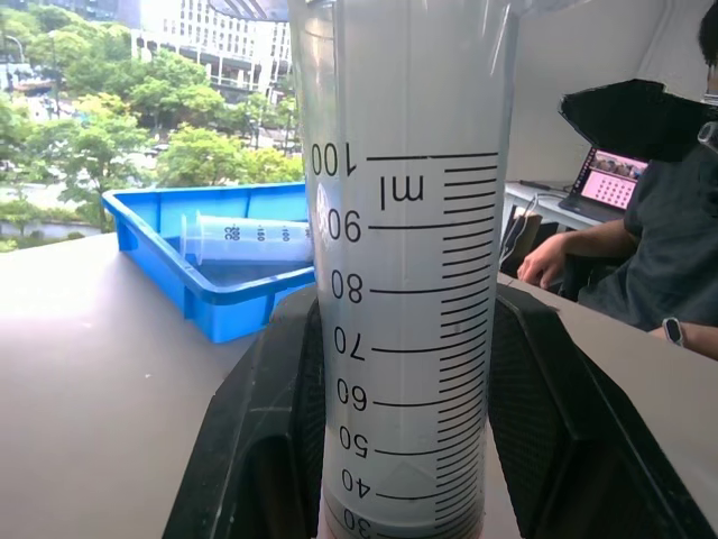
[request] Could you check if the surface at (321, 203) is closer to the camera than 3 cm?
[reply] No.
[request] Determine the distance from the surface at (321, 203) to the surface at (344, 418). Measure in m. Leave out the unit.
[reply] 0.038
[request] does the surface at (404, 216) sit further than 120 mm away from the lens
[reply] No.
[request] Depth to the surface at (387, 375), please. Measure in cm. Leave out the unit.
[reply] 7.2
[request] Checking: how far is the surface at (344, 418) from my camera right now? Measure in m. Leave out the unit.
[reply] 0.079
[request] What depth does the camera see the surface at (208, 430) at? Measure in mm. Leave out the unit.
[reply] 61
